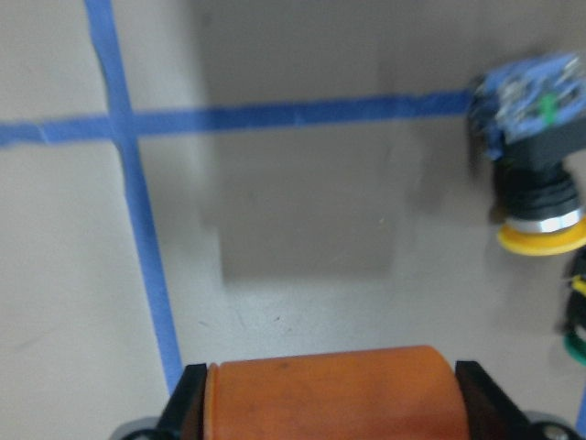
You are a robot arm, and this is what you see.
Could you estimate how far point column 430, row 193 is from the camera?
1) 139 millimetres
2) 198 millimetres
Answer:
2) 198 millimetres
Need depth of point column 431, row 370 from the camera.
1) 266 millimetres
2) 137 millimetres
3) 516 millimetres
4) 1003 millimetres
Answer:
2) 137 millimetres
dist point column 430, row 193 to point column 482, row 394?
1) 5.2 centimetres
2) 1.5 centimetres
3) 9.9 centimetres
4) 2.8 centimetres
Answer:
3) 9.9 centimetres
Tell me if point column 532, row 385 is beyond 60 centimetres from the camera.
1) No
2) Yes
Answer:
1) No
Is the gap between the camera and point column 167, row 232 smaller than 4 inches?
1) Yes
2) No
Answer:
2) No
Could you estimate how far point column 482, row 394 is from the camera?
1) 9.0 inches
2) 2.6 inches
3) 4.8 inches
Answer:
3) 4.8 inches
